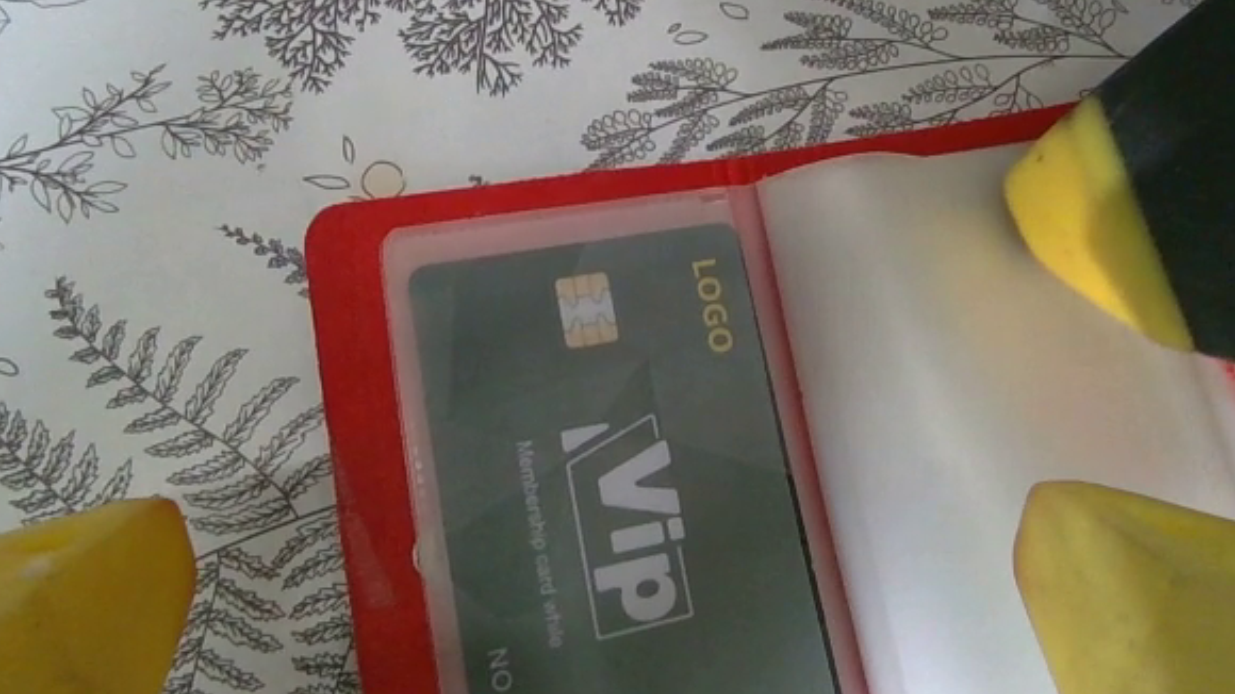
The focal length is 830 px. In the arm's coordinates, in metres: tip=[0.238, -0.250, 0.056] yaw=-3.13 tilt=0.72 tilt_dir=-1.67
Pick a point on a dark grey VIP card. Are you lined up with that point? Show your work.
Dark grey VIP card: at (633, 588)
Where the gripper would land, going straight down: (582, 514)
Offset right in the image ≈ 0.008 m
Offset up in the image ≈ -0.011 m
Image right, in the arm's axes = (cos(yaw), sin(yaw)) = (cos(-3.13), sin(-3.13)) = (-1.000, -0.012)
Image up, in the arm's axes = (-sin(yaw), cos(yaw)) = (0.012, -1.000)
Move = offset right * image right + offset up * image up = 0.008 * (-1.000, -0.012) + (-0.011) * (0.012, -1.000) = (-0.008, 0.011) m
Goal = tip + move = (0.238, -0.250) + (-0.008, 0.011) = (0.230, -0.239) m
Distance to move = sqrt((-0.008)^2 + 0.011^2) = 0.014 m
Lined up (within 0.02 m)? 0.014 < 0.02, so yes
